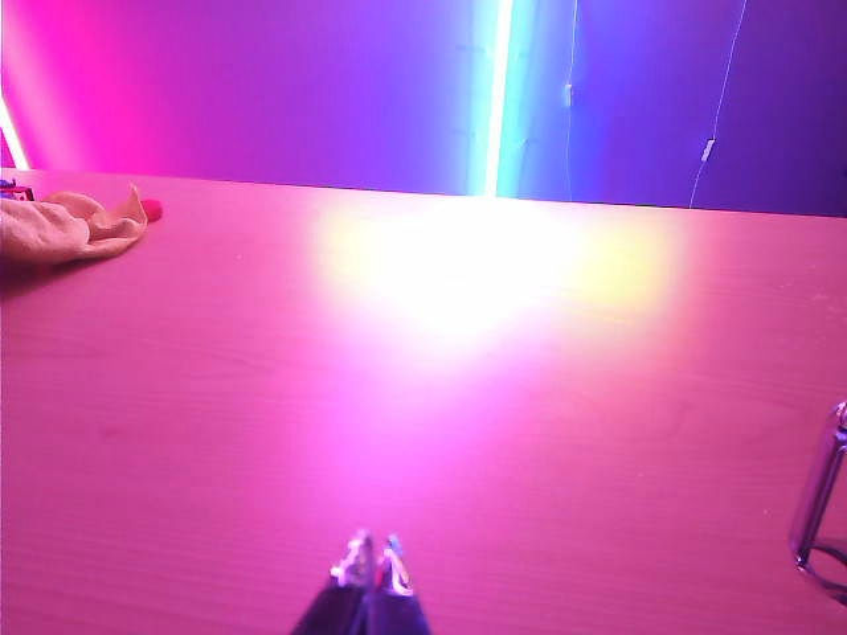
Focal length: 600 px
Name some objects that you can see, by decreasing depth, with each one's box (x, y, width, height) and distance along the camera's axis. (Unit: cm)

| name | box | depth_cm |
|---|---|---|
| neon light tube | [0, 97, 30, 72] | 201.1 |
| neon light tube | [483, 0, 30, 196] | 169.9 |
| red object | [142, 198, 21, 24] | 61.1 |
| orange cloth | [0, 187, 147, 78] | 51.8 |

